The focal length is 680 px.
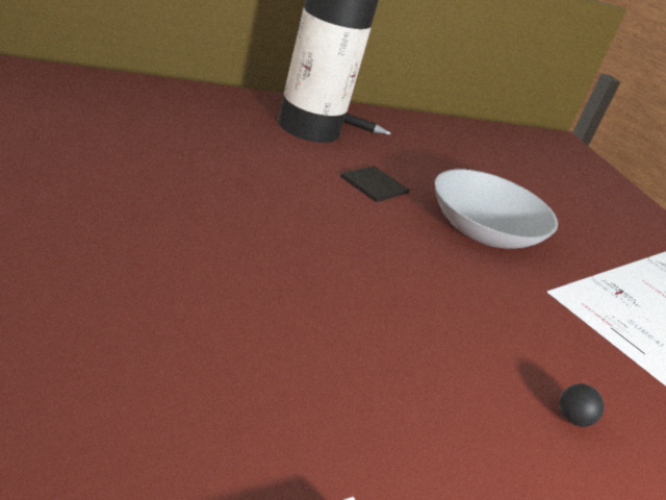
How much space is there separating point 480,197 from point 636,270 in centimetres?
21.0

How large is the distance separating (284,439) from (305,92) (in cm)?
51.5

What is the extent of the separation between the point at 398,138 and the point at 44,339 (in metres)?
0.624

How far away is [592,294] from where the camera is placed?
30.04 inches

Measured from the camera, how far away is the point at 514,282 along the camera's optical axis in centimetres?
74.0

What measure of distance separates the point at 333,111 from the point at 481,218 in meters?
0.235

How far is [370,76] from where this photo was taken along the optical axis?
1072 mm

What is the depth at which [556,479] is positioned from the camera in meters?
0.516

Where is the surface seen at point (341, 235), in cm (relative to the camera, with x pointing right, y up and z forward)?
(0.9, 1.5, 72.8)

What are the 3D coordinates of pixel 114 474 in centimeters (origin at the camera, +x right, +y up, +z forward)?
(-13.5, -13.9, 42.4)

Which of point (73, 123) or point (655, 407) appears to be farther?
point (73, 123)

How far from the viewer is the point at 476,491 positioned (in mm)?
487

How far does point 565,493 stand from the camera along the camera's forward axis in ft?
1.665

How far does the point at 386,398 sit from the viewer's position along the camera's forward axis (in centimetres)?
54.2

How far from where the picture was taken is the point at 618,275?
816 mm

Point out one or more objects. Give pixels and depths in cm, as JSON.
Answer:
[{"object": "tile", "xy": [375, 183], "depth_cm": 83.9}, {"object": "ball", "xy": [582, 405], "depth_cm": 55.2}, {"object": "bowl", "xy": [493, 209], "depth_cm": 85.8}]

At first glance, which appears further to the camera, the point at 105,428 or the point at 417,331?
the point at 417,331

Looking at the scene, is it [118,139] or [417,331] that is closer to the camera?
[417,331]
